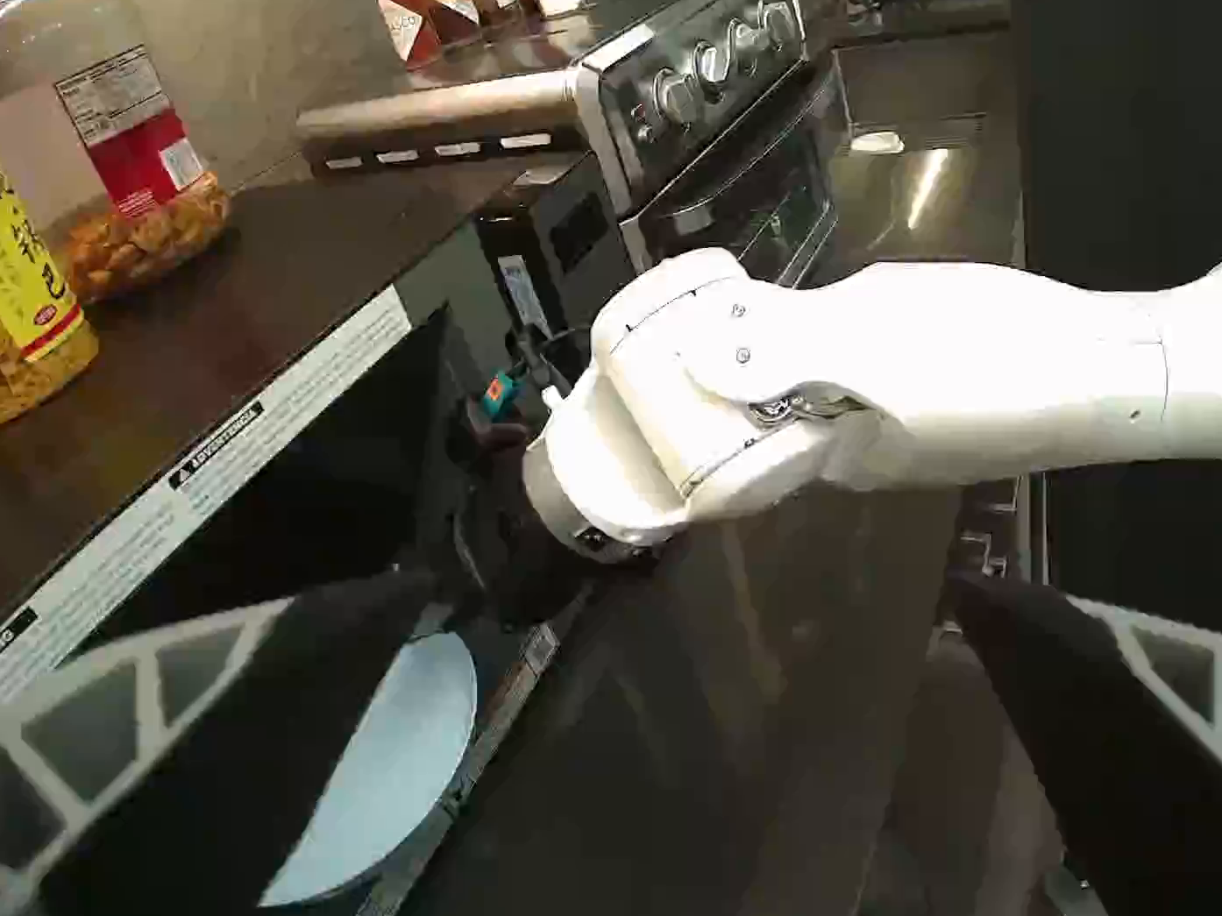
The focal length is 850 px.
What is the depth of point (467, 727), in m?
0.43
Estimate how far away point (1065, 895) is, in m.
1.05
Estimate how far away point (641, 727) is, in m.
0.53
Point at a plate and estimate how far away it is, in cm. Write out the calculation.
Location: (409, 744)
Edges: (323, 897), (464, 642)
Apparent size = sqrt((464 - 323)**2 + (897 - 642)**2) = 291 px
Physical size ~ 14.3 cm
Depth = focal length * physical size / apparent size = 850 * 14.3 / 291 = 41.8 cm
